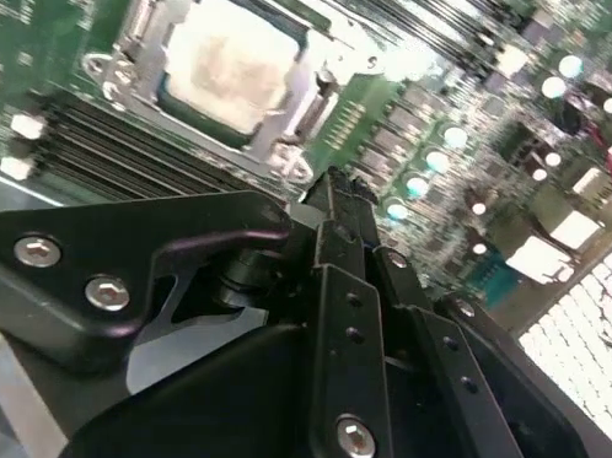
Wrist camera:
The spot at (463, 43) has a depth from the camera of 7.2 in.
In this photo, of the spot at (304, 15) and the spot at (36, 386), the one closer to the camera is the spot at (36, 386).
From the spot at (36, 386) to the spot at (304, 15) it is 6.1 in.
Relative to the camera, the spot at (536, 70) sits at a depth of 7.5 in.
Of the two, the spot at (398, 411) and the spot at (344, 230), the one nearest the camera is the spot at (398, 411).
